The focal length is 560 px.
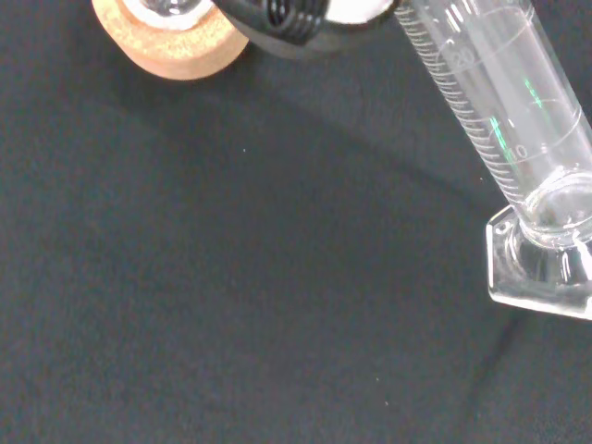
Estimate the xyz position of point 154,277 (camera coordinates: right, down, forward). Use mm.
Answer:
(-75, 28, 294)

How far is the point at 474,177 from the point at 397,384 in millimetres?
115

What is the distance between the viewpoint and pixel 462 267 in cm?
29.4

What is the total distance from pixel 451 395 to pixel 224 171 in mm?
165

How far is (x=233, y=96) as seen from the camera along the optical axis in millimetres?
300

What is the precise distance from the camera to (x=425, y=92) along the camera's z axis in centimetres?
30.0

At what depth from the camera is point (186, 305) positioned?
0.293m

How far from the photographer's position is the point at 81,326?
29.3 cm

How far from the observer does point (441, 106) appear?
0.984 feet

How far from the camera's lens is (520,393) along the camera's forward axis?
0.951 feet

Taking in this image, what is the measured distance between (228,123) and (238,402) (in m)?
0.145

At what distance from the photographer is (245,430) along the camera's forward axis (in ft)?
0.949

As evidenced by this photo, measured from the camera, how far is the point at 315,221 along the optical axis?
29.6 cm

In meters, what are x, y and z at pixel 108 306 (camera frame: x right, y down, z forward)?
(-0.098, 0.043, 0.294)

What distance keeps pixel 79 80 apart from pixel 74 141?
0.105 ft

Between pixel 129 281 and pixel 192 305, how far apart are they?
0.035 m

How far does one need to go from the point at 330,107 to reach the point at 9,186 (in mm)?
173

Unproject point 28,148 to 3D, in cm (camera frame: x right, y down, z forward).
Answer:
(-14.1, -3.9, 29.8)
